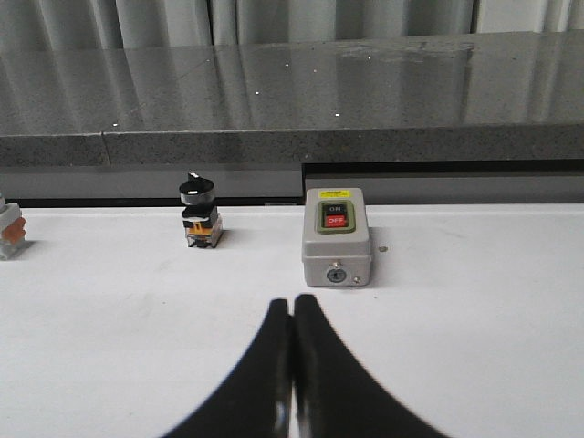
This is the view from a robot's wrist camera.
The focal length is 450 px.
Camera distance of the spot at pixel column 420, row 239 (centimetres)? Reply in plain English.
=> From the viewpoint of this photo, the spot at pixel column 420, row 239 is 45.4 cm away.
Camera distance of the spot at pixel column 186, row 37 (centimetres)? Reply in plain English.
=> From the viewpoint of this photo, the spot at pixel column 186, row 37 is 106.6 cm away.
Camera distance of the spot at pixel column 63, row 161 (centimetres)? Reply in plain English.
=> From the viewpoint of this photo, the spot at pixel column 63, row 161 is 52.3 cm away.
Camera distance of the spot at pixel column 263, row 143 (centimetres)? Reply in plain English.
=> From the viewpoint of this photo, the spot at pixel column 263, row 143 is 49.1 cm away.
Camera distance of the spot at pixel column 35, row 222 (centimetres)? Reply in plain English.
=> From the viewpoint of this photo, the spot at pixel column 35, row 222 is 53.0 cm away.
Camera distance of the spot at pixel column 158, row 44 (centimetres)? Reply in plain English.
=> From the viewpoint of this photo, the spot at pixel column 158, row 44 is 111.6 cm away.
